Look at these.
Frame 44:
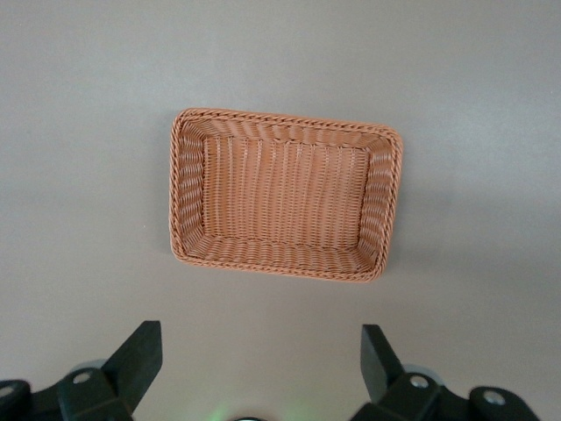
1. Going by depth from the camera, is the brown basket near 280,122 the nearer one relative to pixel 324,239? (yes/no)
Yes.
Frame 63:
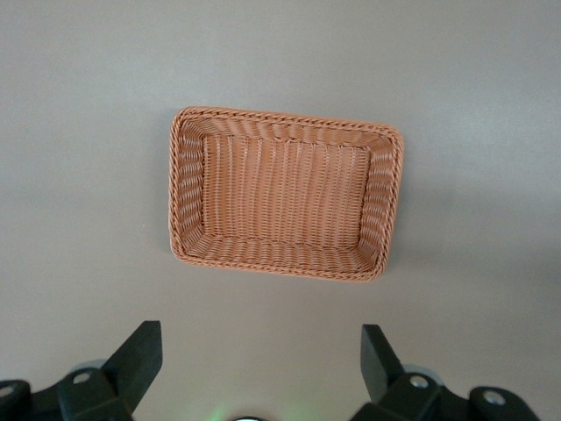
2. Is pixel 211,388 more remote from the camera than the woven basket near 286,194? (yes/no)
Yes.
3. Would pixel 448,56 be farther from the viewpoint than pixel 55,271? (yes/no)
No.
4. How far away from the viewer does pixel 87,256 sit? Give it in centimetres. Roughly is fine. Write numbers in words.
Sixty-two centimetres.
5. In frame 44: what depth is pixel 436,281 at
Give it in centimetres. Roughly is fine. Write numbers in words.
Sixty-one centimetres.
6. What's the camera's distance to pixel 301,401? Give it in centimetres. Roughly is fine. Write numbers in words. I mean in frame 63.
Sixty-seven centimetres.
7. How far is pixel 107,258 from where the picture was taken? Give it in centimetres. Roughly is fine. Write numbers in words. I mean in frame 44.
Sixty-two centimetres.
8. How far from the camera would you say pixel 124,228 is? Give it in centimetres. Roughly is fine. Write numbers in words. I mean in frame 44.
Sixty-one centimetres.
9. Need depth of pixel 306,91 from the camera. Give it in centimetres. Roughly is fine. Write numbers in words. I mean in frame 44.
Fifty-five centimetres.
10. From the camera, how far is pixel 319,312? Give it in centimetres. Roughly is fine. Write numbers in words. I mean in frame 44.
Sixty-three centimetres.
